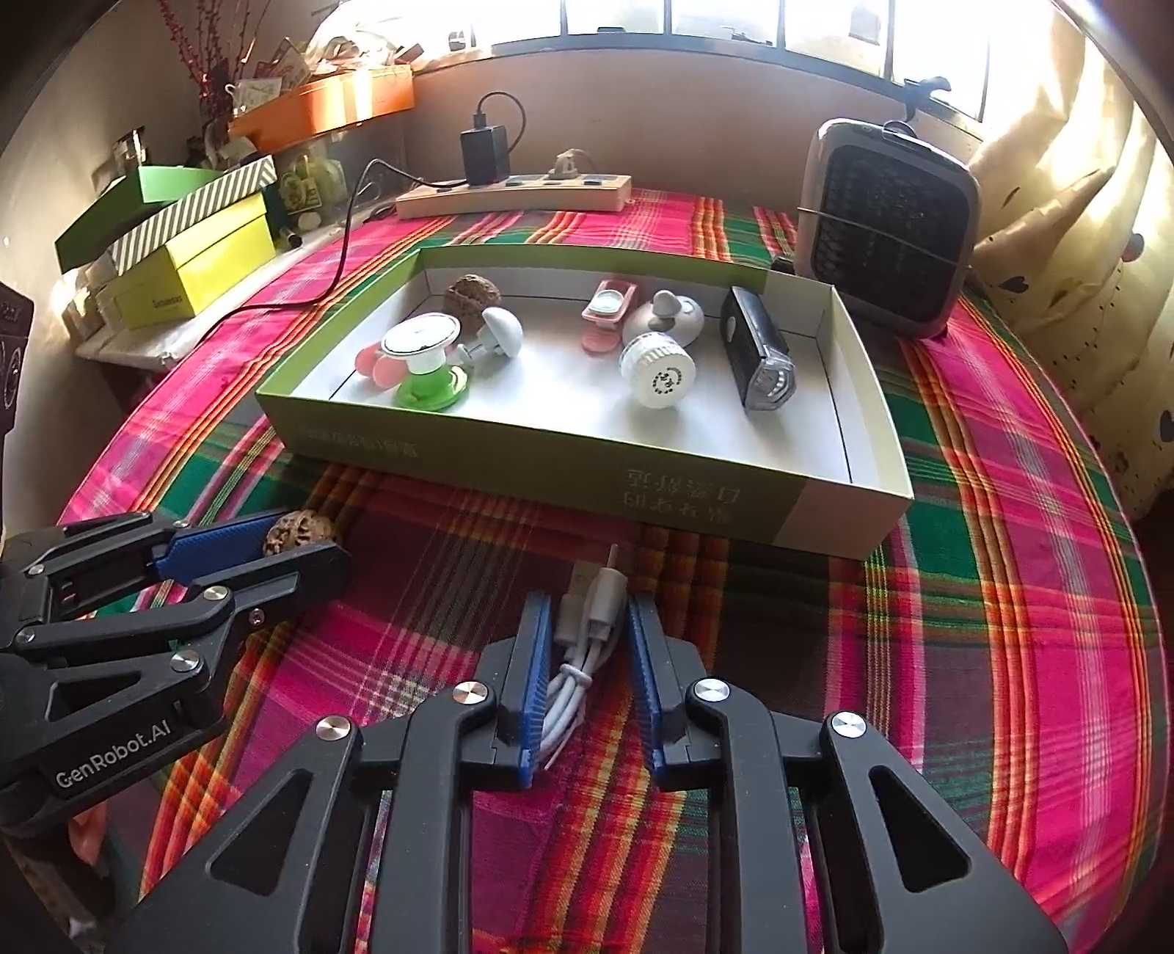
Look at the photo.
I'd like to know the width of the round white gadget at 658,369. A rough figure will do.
roughly 3 cm
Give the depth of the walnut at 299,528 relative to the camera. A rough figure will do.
roughly 13 cm
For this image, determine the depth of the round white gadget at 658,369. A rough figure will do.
roughly 16 cm
